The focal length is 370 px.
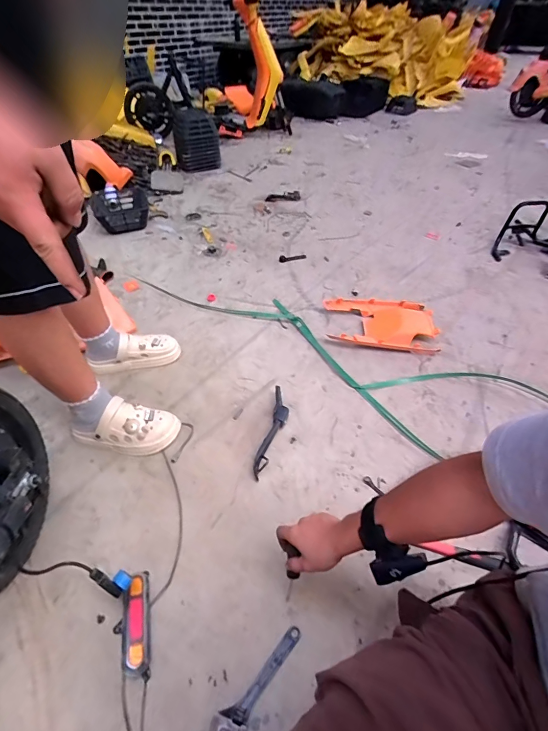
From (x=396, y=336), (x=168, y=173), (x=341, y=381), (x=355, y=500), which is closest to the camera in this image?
(x=355, y=500)

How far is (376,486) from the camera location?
837 millimetres

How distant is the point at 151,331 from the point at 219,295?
29.9 cm

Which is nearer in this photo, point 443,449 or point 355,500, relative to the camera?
point 355,500

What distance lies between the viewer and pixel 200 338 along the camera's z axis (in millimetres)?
1191

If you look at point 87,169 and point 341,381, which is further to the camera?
point 87,169

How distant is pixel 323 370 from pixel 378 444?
27.8cm

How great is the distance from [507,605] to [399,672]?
0.452 feet

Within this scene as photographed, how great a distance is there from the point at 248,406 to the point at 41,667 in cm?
63.5

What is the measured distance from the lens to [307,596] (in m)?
0.675

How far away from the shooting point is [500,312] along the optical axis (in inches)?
52.56

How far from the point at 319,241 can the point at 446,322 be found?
0.707 meters

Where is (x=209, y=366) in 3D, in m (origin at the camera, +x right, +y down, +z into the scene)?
(-0.195, 0.004, 1.103)

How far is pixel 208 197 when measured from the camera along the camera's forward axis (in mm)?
2065

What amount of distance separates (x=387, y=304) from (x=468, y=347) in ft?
0.974

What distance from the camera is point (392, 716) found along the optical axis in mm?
291

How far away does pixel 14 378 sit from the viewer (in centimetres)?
107.8

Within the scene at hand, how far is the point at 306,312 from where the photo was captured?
1.284m

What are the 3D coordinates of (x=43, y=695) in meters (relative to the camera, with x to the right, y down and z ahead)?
(-0.369, 0.527, 0.587)

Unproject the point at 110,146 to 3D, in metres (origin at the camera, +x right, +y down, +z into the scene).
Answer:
(-0.984, -1.323, 2.212)

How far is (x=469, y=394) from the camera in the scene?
104.1 cm

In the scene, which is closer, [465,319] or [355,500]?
[355,500]

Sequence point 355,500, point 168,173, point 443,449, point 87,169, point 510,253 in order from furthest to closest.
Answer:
point 168,173 > point 87,169 > point 510,253 > point 443,449 > point 355,500
